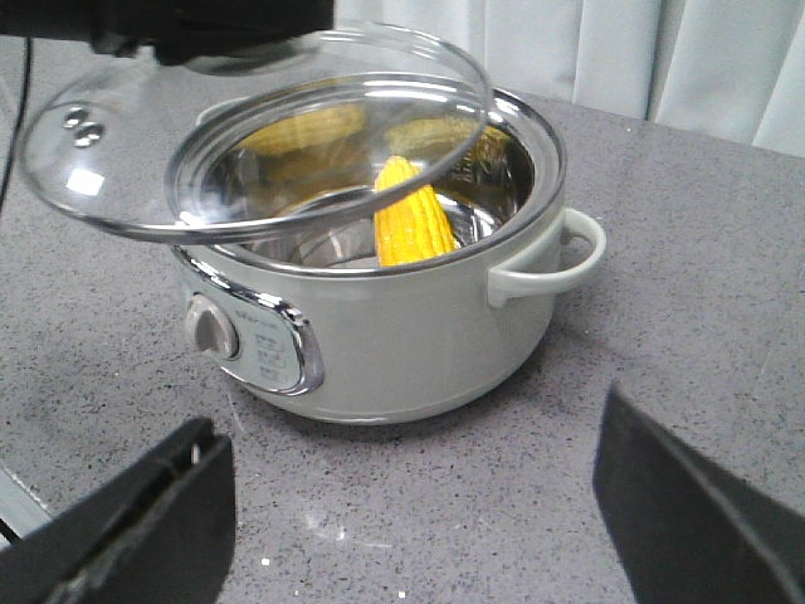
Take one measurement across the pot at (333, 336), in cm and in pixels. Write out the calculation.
True size: about 20.7 cm
Edge pixels: (226, 370), (564, 206)
Size in pixels = sqrt((564 - 226)^2 + (370 - 206)^2) = 376 px
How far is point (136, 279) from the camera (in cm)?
51.0
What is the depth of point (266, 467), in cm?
36.9
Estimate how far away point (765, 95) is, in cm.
60.5
